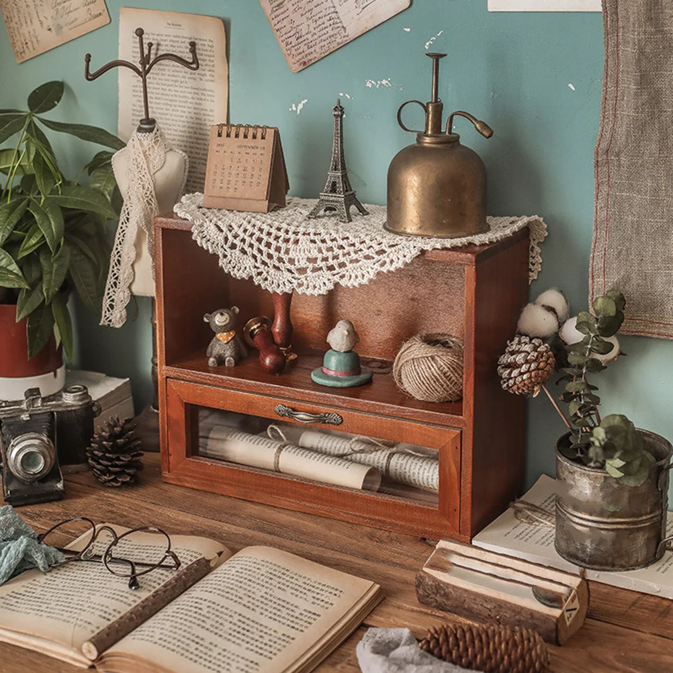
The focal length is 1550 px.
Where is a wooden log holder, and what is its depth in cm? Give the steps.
Pixel: (503, 591)
Opposite edges: (421, 571), (586, 612)
Size in pixels = √((586 − 421)² + (612 − 571)²) = 170 px
Real size ≈ 14.6 cm
Distance = focal length × real size ÷ size in pixels = 1550 × 14.6 ÷ 170 = 133.1 cm
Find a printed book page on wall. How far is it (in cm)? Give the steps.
Pixel: (176, 81)
Opposite edges: (159, 10), (199, 191)
Size in pixels = √((199 − 159)² + (191 − 10)²) = 185 px
Real size ≈ 19.9 cm
Distance = focal length × real size ÷ size in pixels = 1550 × 19.9 ÷ 185 = 166.7 cm
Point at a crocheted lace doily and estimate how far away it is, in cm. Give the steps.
Pixel: (324, 244)
Opposite edges: (195, 239), (537, 247)
Size in pixels = √((537 − 195)² + (247 − 239)²) = 342 px
Real size ≈ 33.4 cm
Distance = focal length × real size ÷ size in pixels = 1550 × 33.4 ÷ 342 = 151.4 cm
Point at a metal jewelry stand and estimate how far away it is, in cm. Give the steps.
Pixel: (148, 125)
Opposite edges: (138, 27), (151, 448)
Size in pixels = √((151 − 138)² + (448 − 27)²) = 421 px
Real size ≈ 46.1 cm
Distance = focal length × real size ÷ size in pixels = 1550 × 46.1 ÷ 421 = 169.7 cm
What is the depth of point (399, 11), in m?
1.525
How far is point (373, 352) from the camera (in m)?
1.603
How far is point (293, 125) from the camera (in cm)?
161.7
